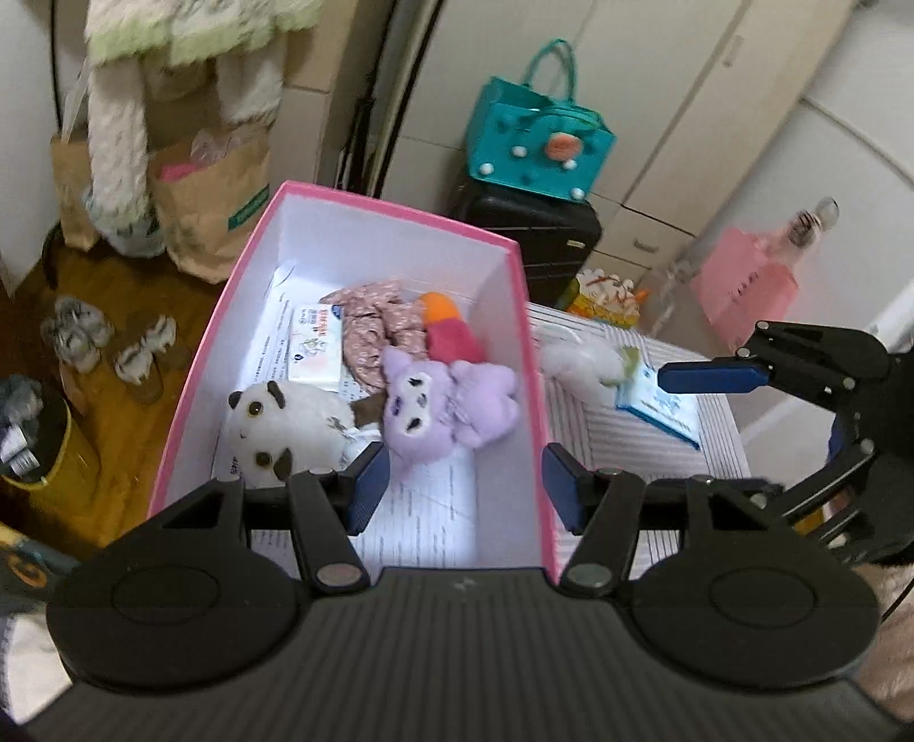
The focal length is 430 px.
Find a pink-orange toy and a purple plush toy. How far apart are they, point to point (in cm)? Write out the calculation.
Pink-orange toy: pixel (452, 341), depth ≈ 35.5 cm
Purple plush toy: pixel (436, 405), depth ≈ 29.3 cm
Difference in the image plane ≈ 4.7 cm
Depth difference = 35.5 − 29.3 = 6.2 cm
Straight-line distance = √(difference in the image plane² + depth difference²) = √(4.7² + 6.2²) = 7.8 cm
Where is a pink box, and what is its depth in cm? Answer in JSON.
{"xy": [325, 238], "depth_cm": 35.0}
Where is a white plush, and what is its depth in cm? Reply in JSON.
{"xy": [293, 423], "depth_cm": 23.5}
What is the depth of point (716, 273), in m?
1.066
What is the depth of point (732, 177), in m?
1.056
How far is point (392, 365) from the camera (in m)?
0.326
